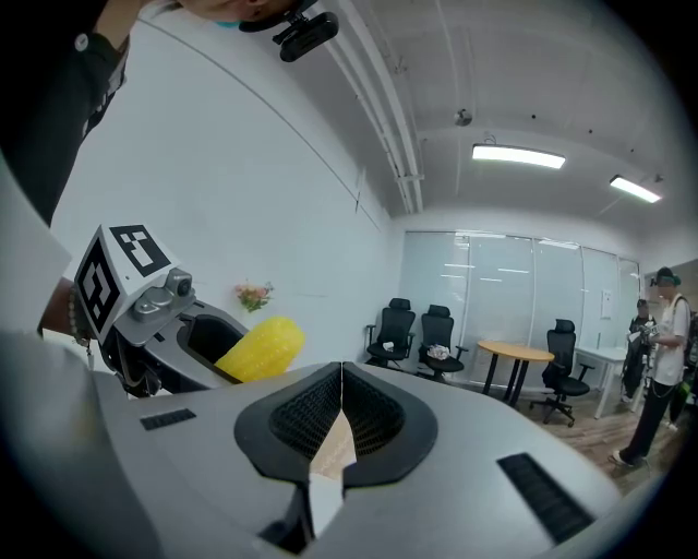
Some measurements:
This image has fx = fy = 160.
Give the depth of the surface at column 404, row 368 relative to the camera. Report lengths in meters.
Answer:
The depth is 2.314 meters.
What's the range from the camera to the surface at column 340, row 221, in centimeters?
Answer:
About 144.5 centimeters from the camera.
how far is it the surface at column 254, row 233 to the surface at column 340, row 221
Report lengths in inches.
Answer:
33.5 inches or so.
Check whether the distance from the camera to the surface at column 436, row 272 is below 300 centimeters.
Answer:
Yes
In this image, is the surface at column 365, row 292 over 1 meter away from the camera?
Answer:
Yes
